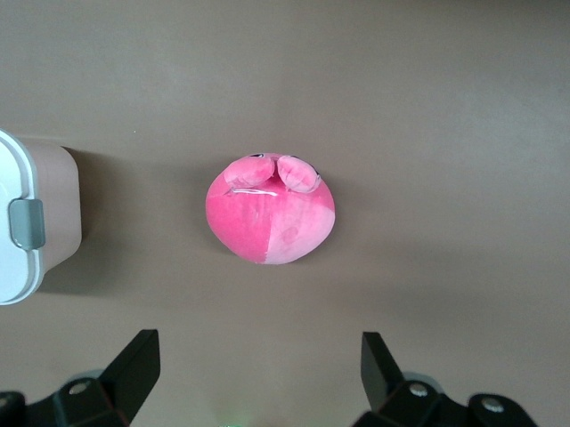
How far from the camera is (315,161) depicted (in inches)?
22.12

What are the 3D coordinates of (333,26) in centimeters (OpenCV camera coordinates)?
(7.0, -28.7, 52.1)

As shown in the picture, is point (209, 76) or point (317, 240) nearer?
point (317, 240)

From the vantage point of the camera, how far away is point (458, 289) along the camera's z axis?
598mm

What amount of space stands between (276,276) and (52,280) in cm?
40.3

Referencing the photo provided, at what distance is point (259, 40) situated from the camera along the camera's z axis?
52.7 centimetres

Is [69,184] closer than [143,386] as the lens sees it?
No

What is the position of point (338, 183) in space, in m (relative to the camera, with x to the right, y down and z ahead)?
(0.085, -0.051, 0.568)

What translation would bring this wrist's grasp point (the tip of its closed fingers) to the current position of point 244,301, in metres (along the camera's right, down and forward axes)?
(-0.065, 0.094, 0.449)

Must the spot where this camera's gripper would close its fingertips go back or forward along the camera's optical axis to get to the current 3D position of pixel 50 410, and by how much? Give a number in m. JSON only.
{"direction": "back", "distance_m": 0.063}

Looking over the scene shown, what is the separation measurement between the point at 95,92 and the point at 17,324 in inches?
17.82

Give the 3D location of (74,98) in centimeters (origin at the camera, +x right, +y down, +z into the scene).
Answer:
(-34.3, -18.8, 55.0)

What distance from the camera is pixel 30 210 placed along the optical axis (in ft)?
1.45

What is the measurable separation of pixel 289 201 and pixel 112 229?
0.35 metres

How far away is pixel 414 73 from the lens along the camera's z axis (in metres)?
0.53

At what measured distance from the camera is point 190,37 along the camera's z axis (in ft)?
1.74

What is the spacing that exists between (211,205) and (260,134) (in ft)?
0.49

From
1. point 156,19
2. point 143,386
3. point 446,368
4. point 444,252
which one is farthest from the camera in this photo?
point 446,368

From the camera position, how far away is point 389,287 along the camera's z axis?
601 mm

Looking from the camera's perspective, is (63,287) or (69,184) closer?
(69,184)

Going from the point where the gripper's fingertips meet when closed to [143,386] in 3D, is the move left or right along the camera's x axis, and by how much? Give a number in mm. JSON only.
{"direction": "left", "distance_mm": 45}

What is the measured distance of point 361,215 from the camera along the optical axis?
57.7 centimetres

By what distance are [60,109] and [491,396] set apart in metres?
0.66

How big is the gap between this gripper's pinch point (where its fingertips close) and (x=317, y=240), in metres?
0.34

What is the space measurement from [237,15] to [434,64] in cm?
31.1

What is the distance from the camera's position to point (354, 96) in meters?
0.54

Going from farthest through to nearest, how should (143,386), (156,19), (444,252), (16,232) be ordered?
(444,252) → (156,19) → (16,232) → (143,386)
